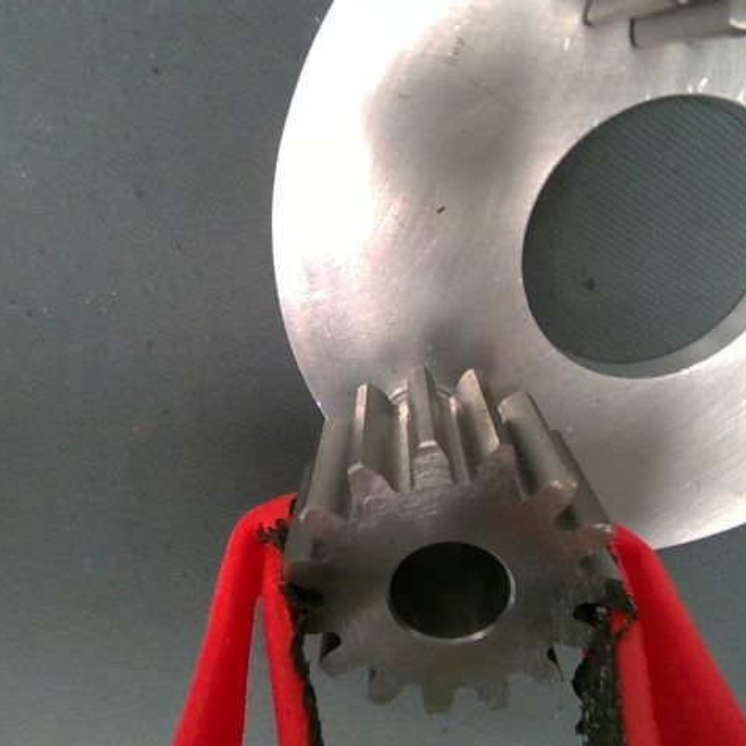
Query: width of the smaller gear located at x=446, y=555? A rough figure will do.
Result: approximately 4 centimeters
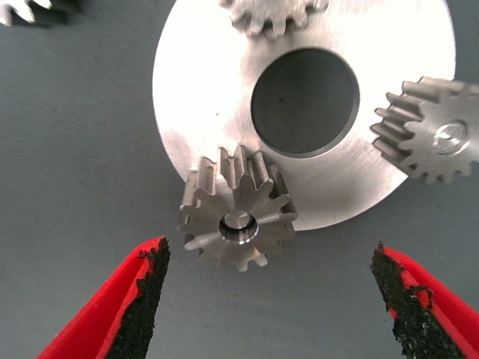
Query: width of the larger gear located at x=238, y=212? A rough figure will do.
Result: approximately 5 centimeters
